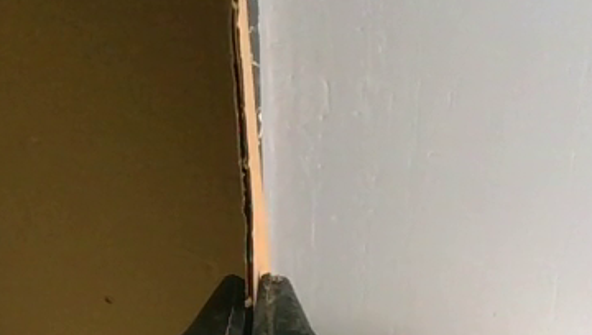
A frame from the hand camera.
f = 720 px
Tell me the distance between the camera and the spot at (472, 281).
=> 58.8 cm
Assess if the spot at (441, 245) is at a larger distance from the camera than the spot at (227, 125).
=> Yes
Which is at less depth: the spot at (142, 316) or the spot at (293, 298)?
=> The spot at (293, 298)
